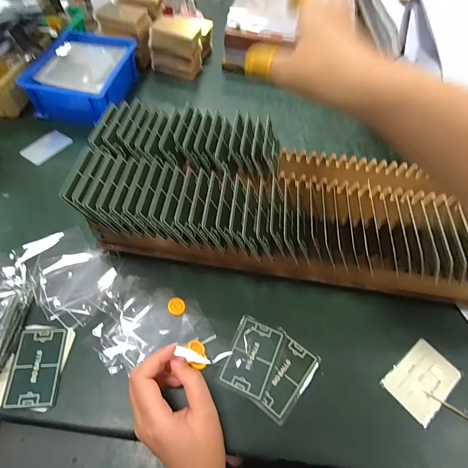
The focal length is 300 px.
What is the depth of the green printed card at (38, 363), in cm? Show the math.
Endpoints: (43, 326), (27, 410)
Real size ~ 9.5 cm
Size in the image = sqrt((43 - 27)**2 + (410 - 326)**2) = 86 px
Depth = focal length * real size / size in the image = 300 * 9.5 / 86 = 33.1 cm
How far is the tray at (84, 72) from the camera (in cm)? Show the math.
Endpoints: (17, 80), (137, 79)
Real size ~ 22.7 cm
Size in the image = sqrt((137 - 17)**2 + (80 - 79)**2) = 120 px
Depth = focal length * real size / size in the image = 300 * 22.7 / 120 = 56.8 cm
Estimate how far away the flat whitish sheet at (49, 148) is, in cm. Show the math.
Endpoints: (27, 160), (65, 135)
Real size ~ 7.9 cm
Size in the image = sqrt((65 - 27)**2 + (160 - 135)**2) = 45 px
Depth = focal length * real size / size in the image = 300 * 7.9 / 45 = 52.7 cm
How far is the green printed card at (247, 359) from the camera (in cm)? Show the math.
Endpoints: (265, 324), (238, 392)
Real size ~ 8.4 cm
Size in the image = sqrt((265 - 238)**2 + (392 - 324)**2) = 73 px
Depth = focal length * real size / size in the image = 300 * 8.4 / 73 = 34.5 cm
